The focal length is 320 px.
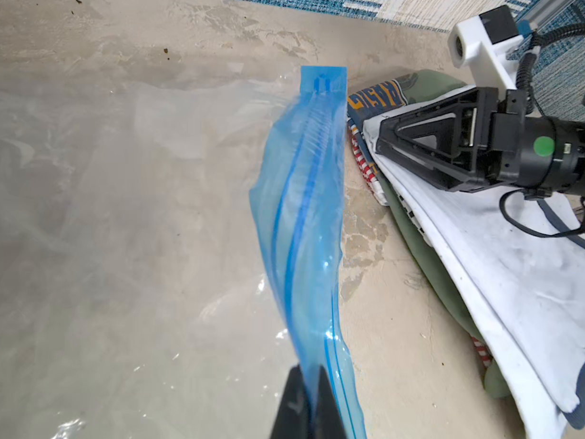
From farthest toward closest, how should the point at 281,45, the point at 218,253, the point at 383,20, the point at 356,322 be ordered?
the point at 383,20 > the point at 281,45 > the point at 356,322 > the point at 218,253

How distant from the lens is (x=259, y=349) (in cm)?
24.2

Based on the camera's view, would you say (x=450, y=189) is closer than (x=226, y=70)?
Yes

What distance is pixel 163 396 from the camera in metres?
0.212

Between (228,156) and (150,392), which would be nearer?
(150,392)

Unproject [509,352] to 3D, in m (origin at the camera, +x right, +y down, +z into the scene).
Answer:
(0.187, 0.107, 0.272)

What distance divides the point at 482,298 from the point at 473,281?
0.054 ft

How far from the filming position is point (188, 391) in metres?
0.218

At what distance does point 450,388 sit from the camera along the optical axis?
292mm

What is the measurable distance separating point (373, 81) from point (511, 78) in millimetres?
175

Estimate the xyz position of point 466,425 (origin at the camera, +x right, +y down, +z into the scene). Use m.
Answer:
(0.153, 0.169, 0.285)

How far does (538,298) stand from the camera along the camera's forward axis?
0.945 ft

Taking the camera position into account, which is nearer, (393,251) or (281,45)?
(393,251)

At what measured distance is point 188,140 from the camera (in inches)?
10.96

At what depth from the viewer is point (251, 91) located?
1.060ft

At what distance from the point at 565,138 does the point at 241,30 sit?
1.054ft

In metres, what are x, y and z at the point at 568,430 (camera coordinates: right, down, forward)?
(0.282, 0.201, 0.324)

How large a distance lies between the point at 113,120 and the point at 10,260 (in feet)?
0.380

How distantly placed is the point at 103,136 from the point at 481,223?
34.2cm

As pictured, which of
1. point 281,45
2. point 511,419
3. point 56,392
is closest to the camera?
point 56,392

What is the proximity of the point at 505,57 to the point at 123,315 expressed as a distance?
0.350m

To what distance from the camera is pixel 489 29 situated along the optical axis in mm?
255

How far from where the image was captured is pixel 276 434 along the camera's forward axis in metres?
0.072
